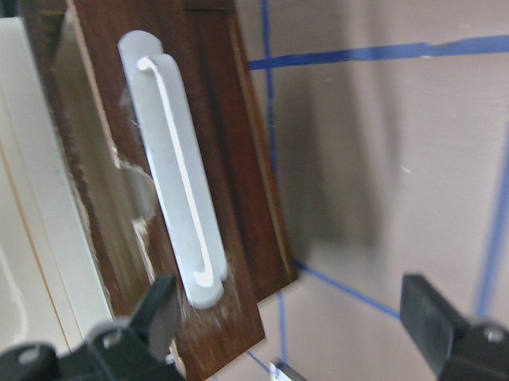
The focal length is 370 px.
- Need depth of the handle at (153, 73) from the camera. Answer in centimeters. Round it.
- 24 centimeters
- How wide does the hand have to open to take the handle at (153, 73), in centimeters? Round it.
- 3 centimeters
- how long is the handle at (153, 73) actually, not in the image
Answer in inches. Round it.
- 8 inches
